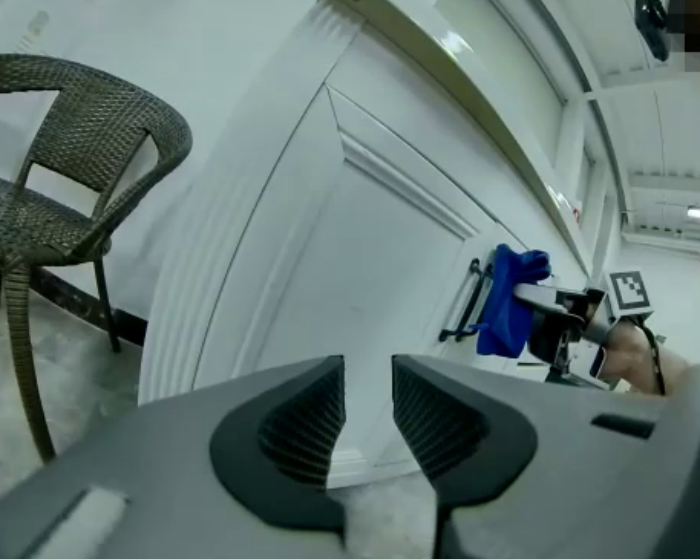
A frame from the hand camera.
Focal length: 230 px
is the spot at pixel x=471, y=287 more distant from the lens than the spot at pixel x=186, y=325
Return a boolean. true
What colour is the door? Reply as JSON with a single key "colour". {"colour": "white"}
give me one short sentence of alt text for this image A wrist camera view past gripper jaws of a white door, with a woven chair to the left and a second gripper holding something blue on the right.
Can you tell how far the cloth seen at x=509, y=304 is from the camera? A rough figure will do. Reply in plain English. 28 cm from the camera.
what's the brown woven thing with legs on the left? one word Chair
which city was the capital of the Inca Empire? Cusco
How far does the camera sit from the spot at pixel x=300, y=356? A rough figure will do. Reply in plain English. It's about 24 cm away.
